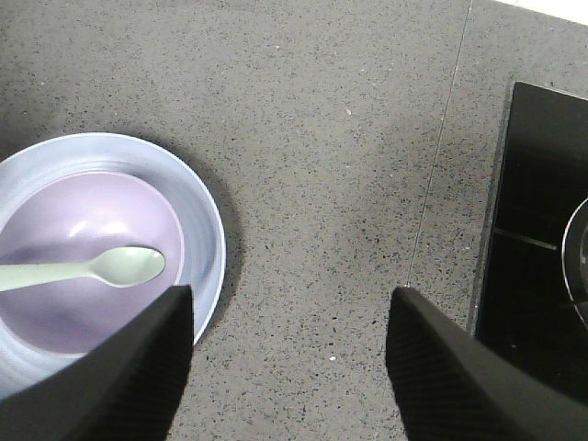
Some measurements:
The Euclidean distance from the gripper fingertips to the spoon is 0.274 metres.
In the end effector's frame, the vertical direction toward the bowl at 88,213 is down.
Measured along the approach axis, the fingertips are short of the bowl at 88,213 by 0.247 metres.
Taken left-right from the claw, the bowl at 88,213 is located 0.166 metres left.
